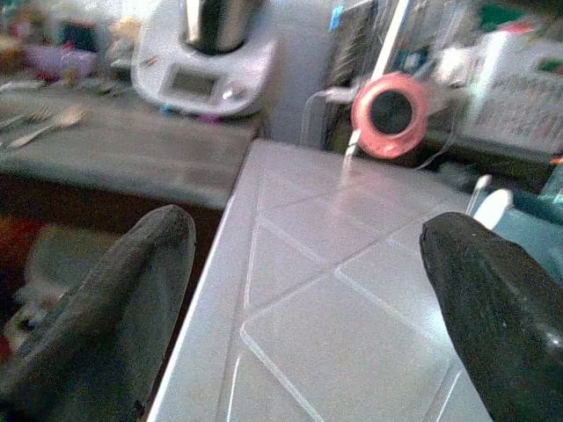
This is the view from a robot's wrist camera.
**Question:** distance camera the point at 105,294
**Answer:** 61 millimeters.

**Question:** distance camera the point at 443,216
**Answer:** 97 millimeters.

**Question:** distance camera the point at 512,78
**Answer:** 685 millimeters.

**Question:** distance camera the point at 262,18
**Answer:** 789 millimeters.

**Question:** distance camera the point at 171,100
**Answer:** 761 millimeters.

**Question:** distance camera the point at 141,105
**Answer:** 816 millimeters.

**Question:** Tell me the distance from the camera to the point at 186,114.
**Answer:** 787 millimeters.

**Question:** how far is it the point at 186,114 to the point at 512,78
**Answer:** 666 millimeters.

